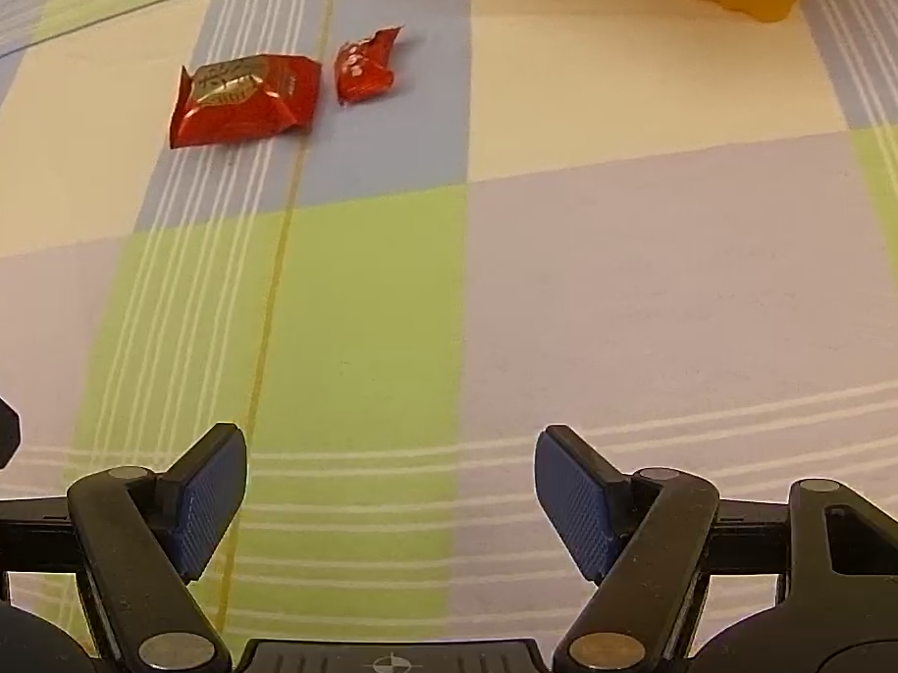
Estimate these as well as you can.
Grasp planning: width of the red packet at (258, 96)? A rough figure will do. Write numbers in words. four centimetres
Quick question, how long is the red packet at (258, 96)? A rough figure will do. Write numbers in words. six centimetres
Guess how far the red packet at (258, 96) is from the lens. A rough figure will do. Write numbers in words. thirty centimetres
